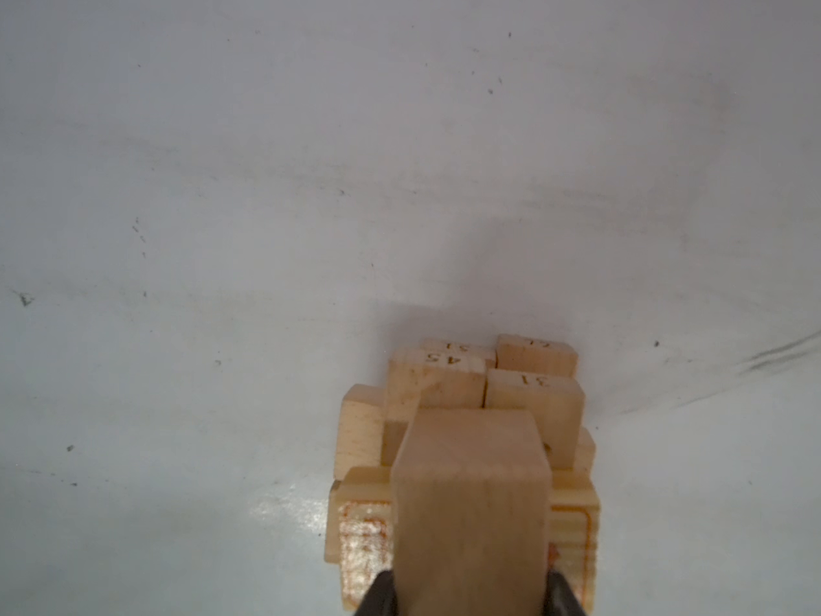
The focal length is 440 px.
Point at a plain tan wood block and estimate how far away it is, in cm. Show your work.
Location: (471, 474)
Opposite edges: (393, 570), (545, 574)
Size in the image = sqrt((545 - 393)^2 + (574 - 570)^2) = 152 px
Physical size: about 2.9 cm
Depth = focal length * physical size / size in the image = 440 * 2.9 / 152 = 8.4 cm
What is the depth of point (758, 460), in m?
0.155
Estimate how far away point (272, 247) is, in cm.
14.4
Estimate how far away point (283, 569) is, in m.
0.171
